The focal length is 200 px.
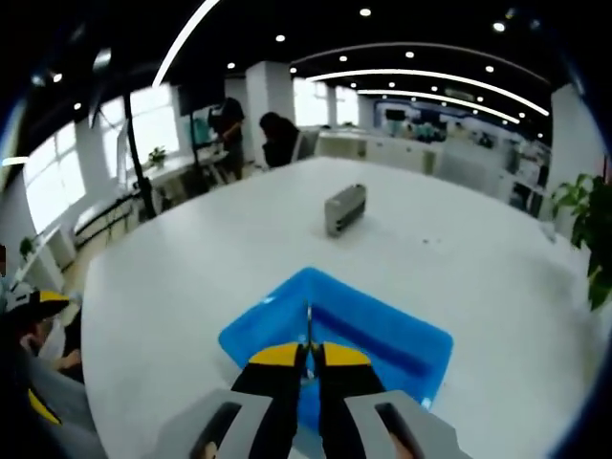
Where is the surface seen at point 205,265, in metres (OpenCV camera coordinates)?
(-0.179, 0.038, 0.315)

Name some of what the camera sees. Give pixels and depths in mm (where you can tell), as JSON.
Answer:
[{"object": "tweezers", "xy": [308, 328]}, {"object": "container", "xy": [402, 337], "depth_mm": 165}]

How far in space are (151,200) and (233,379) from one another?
81.0cm

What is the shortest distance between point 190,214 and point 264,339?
46.6cm

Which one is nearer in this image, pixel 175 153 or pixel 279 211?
pixel 279 211

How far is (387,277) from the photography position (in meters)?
0.274

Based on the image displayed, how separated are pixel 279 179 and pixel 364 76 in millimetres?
5438

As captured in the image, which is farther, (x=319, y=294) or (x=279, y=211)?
(x=279, y=211)

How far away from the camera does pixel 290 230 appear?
1.300 feet

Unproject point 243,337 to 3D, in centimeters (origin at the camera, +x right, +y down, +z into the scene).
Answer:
(-6.0, 8.6, 16.5)

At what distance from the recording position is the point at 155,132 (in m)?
2.569

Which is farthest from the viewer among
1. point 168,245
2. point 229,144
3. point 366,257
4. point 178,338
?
point 229,144

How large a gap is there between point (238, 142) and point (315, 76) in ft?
11.406

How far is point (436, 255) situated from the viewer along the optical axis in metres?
0.305

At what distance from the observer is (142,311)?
0.730 feet

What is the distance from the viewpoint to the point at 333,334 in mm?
202

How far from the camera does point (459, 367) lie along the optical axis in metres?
0.143

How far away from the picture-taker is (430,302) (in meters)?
0.227
